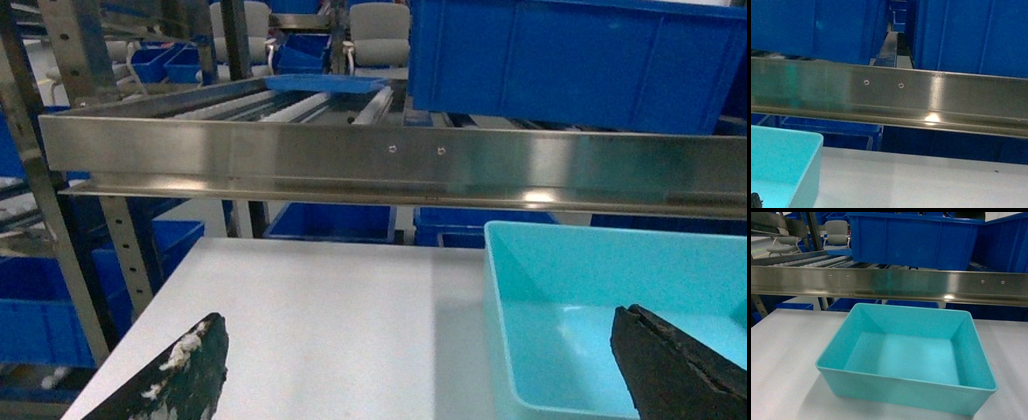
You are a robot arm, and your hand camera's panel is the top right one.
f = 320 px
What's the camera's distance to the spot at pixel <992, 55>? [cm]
53.5
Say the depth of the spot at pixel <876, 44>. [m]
0.701
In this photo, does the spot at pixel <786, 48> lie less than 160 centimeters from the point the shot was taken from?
yes
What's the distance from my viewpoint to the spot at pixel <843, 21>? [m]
0.651
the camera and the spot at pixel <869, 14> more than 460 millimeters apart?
yes
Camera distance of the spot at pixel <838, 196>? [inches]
19.2
